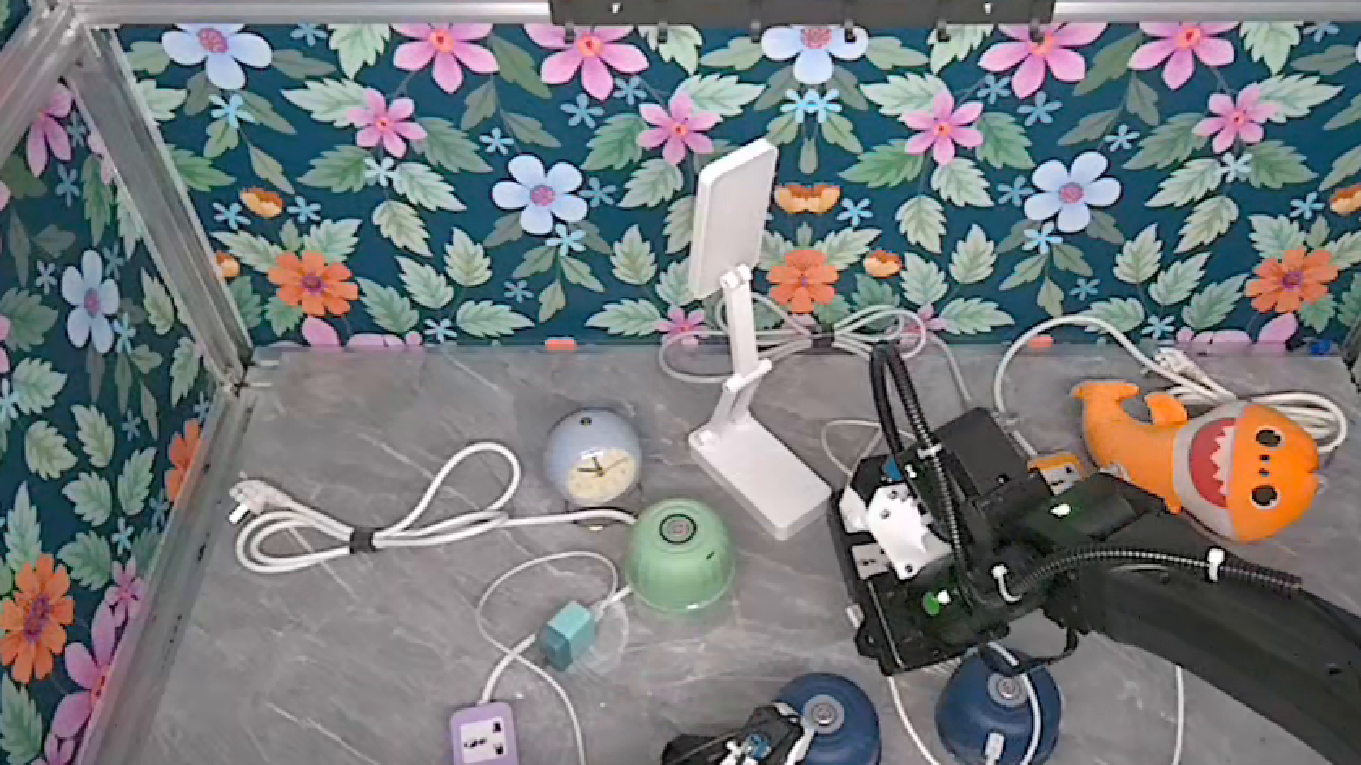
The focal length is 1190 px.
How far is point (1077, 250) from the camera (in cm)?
117.9
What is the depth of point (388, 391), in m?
1.190
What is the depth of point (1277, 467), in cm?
102.3
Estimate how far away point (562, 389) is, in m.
1.209
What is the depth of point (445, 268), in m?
1.180
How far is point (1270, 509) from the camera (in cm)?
102.6
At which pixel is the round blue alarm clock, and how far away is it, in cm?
(592, 456), 104.1 cm
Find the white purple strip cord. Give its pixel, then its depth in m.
(472, 491), 1.116 m
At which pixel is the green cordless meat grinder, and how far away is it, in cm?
(680, 551), 94.4 cm
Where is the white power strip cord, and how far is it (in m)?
(1181, 373), 1.179 m
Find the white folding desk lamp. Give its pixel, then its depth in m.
(732, 200), 0.867 m
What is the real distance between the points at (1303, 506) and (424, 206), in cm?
84.0
